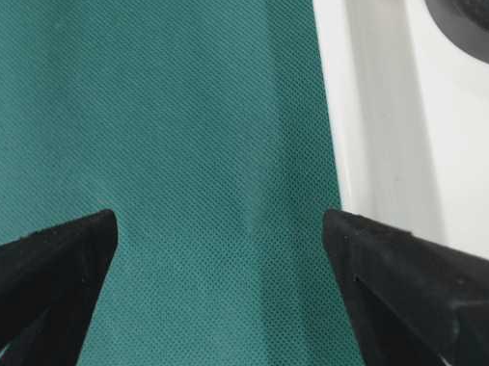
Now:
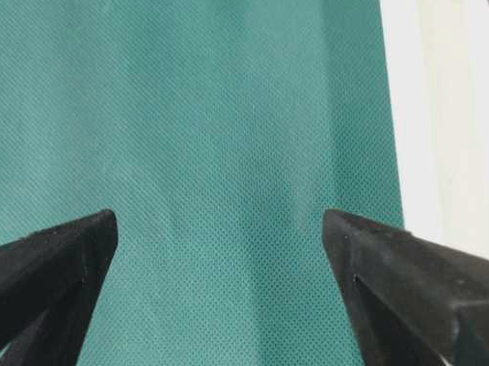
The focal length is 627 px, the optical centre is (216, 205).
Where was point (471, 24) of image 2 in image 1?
[411, 27]
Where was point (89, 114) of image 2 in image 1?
[44, 128]
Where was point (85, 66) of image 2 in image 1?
[39, 82]
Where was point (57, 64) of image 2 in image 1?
[12, 80]
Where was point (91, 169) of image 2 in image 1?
[47, 182]
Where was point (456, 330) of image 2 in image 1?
on the gripper
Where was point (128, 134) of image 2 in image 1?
[83, 146]
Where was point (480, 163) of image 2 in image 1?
[425, 160]
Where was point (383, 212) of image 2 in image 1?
hidden
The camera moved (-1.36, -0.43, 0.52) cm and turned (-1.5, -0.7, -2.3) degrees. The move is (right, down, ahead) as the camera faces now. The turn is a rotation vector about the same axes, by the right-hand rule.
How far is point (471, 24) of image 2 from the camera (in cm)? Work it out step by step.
Match in image 1: (411, 27)
Lens distortion: small
Without the rotation = (411, 27) rotated by (1.5, 0.7, 2.3) degrees = (428, 17)
Shift in x = 428 - 471 = -43 px
Pixels from centre = 428 - 216 = 212 px
Depth = (focal length * move right - pixels from centre * move ahead) / shift = (627 * (-1.36) - 212 * 0.52) / (-43) = (-852.72 - 110.24) / (-43) = -962.96 / (-43) = 22.4 cm
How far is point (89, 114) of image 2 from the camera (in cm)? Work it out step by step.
Match in image 1: (44, 128)
Lens distortion: small
Without the rotation = (44, 128) rotated by (1.5, 0.7, 2.3) degrees = (55, 105)
Shift in x = 55 - 89 = -34 px
Pixels from centre = 55 - 216 = -161 px
Depth = (focal length * move right - pixels from centre * move ahead) / shift = (627 * (-1.36) - (-161) * 0.52) / (-34) = (-852.72 - (-83.72)) / (-34) = -769 / (-34) = 22.6 cm
